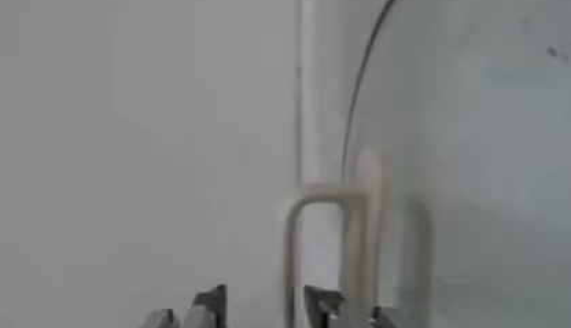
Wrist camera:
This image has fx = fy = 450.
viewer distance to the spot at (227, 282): 597 mm
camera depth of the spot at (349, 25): 354 mm
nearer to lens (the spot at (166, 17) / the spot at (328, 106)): the spot at (328, 106)
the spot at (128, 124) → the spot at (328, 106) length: 284 mm
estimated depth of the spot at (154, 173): 580 mm
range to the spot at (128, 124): 572 mm
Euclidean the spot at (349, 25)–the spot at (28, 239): 491 mm
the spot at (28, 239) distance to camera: 567 mm
